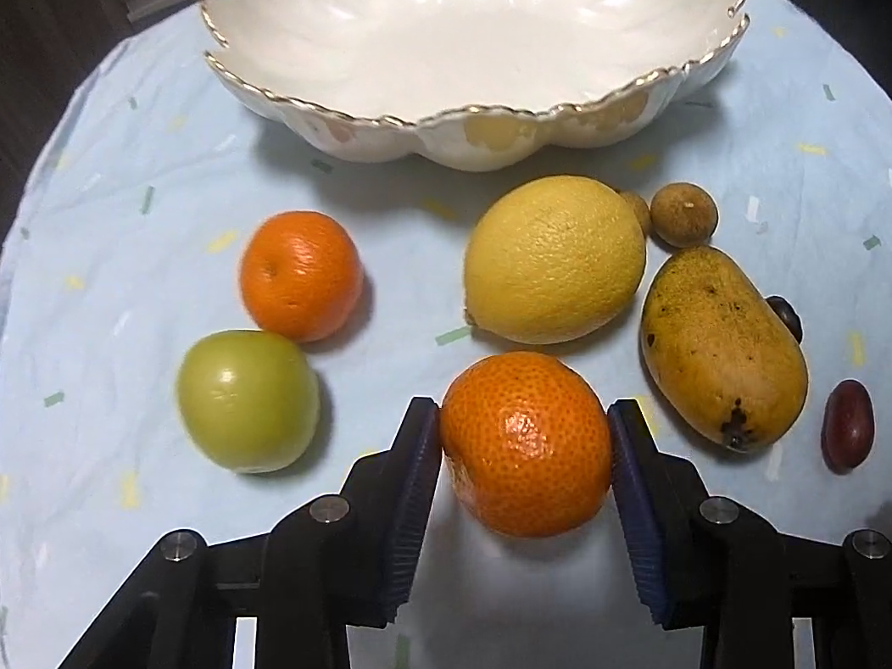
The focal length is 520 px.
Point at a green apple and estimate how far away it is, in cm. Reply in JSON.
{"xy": [248, 398], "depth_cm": 13.0}
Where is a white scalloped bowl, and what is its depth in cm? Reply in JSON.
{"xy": [475, 23], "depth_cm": 28.7}
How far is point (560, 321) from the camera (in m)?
0.16
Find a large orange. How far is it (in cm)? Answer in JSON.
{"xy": [521, 421], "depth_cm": 10.1}
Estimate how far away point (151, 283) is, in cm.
19.0
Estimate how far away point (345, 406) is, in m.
0.17
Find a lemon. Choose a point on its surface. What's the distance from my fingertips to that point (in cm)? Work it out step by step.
Where the fingertips would meet: at (522, 417), depth ≈ 13.1 cm
Lemon: at (554, 260), depth ≈ 15.0 cm
Ahead = object depth - fingertip depth = 15.0 - 13.1 = 1.9 cm
Right of the fingertips ≈ 0.9 cm
Down from the fingertips ≈ -4.1 cm
Total distance = √(ahead² + right² + down²) = √(1.9² + 0.9² + (-4.1)²) = 4.6 cm
